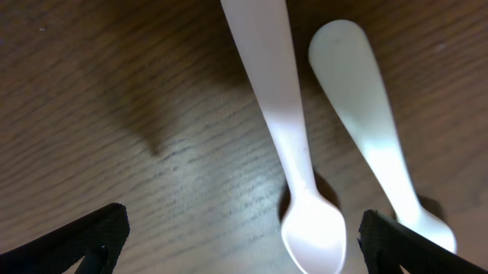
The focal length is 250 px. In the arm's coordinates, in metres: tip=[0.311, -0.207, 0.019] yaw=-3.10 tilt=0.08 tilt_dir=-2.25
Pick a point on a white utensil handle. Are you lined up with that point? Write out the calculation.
White utensil handle: at (256, 16)
Spot straight below the gripper: (238, 182)
Error right in the picture ≈ 0.006 m
Error up in the picture ≈ 0.076 m
Picture right, in the arm's axes = (cos(yaw), sin(yaw)) = (cos(-3.10), sin(-3.10)) = (-0.999, -0.042)
Picture up, in the arm's axes = (-sin(yaw), cos(yaw)) = (0.042, -0.999)
Move = error right × picture right + error up × picture up = 0.006 × (-0.999, -0.042) + 0.076 × (0.042, -0.999) = (-0.003, -0.076) m
New position = tip + move = (0.311, -0.207) + (-0.003, -0.076) = (0.308, -0.283) m
Distance to move = √((-0.003)² + (-0.076)²) = 0.076 m
Lined up (within 0.02 m)? 0.076 ≥ 0.02, so no
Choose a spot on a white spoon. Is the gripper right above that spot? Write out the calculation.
White spoon: at (341, 57)
Spot straight below the gripper: (238, 182)
Error right in the picture ≈ 0.042 m
Error up in the picture ≈ 0.060 m
Picture right, in the arm's axes = (cos(yaw), sin(yaw)) = (cos(-3.10), sin(-3.10)) = (-0.999, -0.042)
Picture up, in the arm's axes = (-sin(yaw), cos(yaw)) = (0.042, -0.999)
Move = error right × picture right + error up × picture up = 0.042 × (-0.999, -0.042) + 0.060 × (0.042, -0.999) = (-0.039, -0.062) m
New position = tip + move = (0.311, -0.207) + (-0.039, -0.062) = (0.272, -0.269) m
Distance to move = √((-0.039)² + (-0.062)²) = 0.073 m
Lined up (within 0.02 m)? 0.073 ≥ 0.02, so no
